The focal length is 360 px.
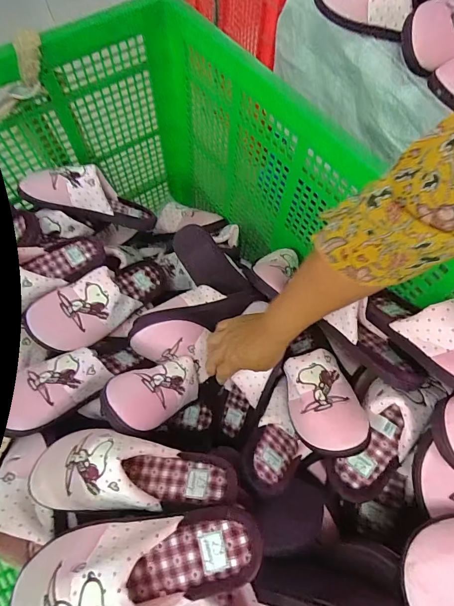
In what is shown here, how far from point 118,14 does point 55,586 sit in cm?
74.9

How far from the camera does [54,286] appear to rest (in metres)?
0.54

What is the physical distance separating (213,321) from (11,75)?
473mm

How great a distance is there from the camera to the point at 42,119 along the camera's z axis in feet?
1.99

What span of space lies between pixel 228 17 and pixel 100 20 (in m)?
0.50

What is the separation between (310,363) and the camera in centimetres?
51.9

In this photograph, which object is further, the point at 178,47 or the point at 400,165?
the point at 178,47

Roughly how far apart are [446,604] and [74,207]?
2.409 ft

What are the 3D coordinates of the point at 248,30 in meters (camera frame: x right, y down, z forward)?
(0.054, -0.691, 0.902)

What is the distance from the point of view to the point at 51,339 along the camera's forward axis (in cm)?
53.3

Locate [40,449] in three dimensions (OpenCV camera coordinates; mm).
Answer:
(-243, 190, 463)

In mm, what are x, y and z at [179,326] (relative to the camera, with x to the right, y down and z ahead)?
(-76, 37, 566)

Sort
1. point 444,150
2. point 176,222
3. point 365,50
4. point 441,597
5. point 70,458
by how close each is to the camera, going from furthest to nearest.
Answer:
point 176,222, point 365,50, point 70,458, point 441,597, point 444,150

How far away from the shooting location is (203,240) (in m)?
0.67

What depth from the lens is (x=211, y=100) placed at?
64.3cm

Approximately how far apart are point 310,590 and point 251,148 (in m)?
0.64

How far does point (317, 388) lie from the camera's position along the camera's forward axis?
49.8cm

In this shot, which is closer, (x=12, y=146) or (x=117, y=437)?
(x=117, y=437)

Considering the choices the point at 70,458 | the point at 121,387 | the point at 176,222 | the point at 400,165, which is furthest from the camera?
the point at 176,222

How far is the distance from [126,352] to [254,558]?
37.1 cm

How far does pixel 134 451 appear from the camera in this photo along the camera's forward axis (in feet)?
1.31

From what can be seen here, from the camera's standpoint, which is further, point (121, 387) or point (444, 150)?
point (121, 387)

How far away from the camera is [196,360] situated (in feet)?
1.90
